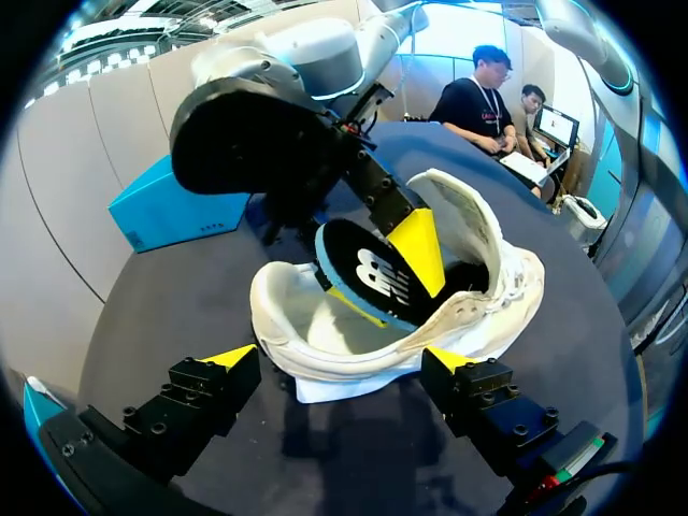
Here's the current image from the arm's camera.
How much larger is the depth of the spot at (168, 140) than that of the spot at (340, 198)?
1163 mm
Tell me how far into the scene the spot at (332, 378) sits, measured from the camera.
131 mm
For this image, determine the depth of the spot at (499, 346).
152 mm
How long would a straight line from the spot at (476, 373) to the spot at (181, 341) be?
302 mm
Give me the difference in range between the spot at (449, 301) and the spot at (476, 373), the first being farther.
45 mm
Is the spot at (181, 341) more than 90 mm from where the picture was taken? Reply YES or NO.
YES
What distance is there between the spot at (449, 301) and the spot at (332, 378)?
85 mm
